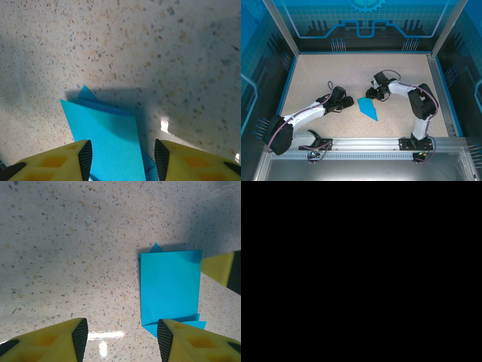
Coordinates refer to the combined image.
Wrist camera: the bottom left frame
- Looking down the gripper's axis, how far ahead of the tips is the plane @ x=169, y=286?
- Roughly 10.2 cm.
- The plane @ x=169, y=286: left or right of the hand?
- It's right for the plane @ x=169, y=286.
